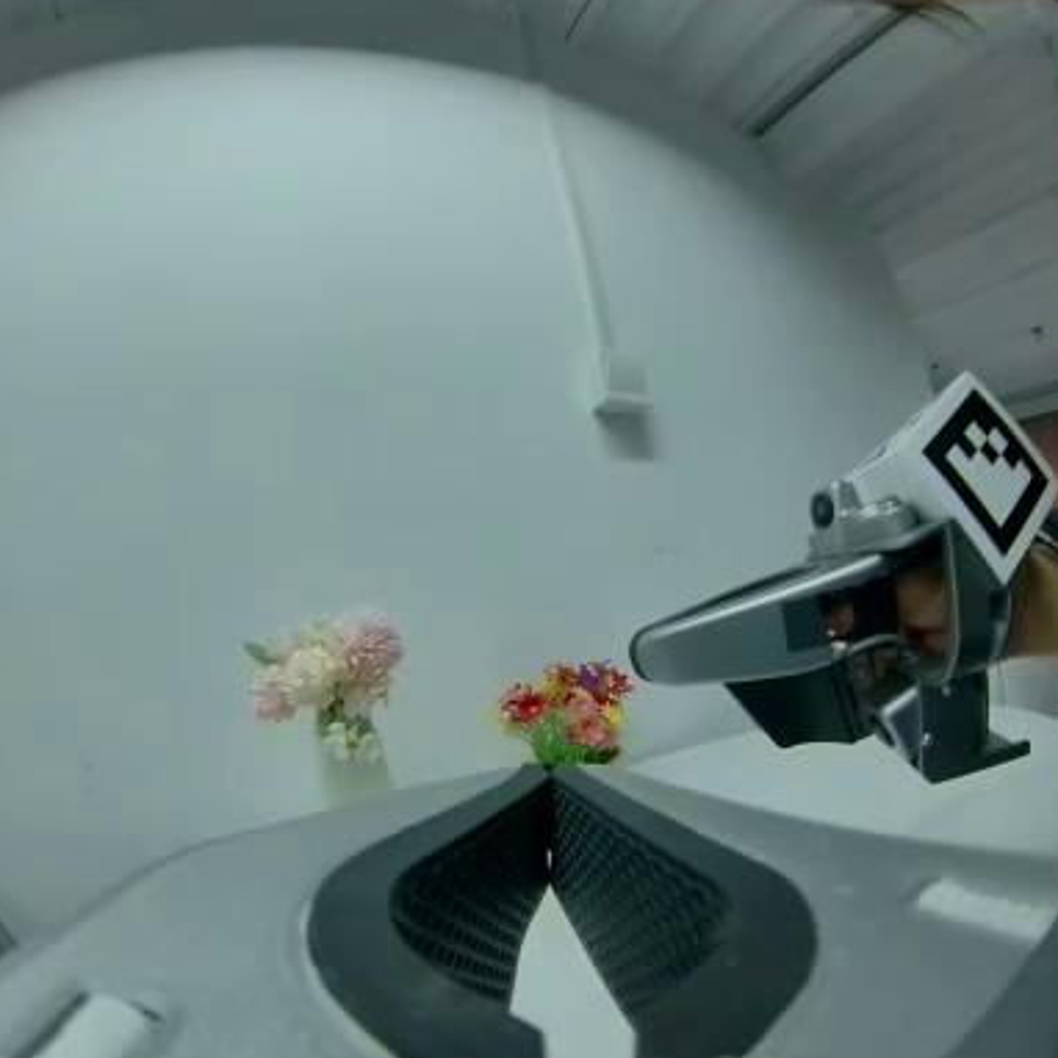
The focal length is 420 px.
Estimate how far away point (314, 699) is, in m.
0.26
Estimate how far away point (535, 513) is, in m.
0.56
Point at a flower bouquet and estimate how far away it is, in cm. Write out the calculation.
Pixel: (569, 718)
Opposite edges: (497, 713), (621, 713)
Apparent size = 621 - 497 = 124 px
Real size ~ 13.6 cm
Distance = focal length * real size / apparent size = 420 * 13.6 / 124 = 46.1 cm
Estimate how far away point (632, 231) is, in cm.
71.3
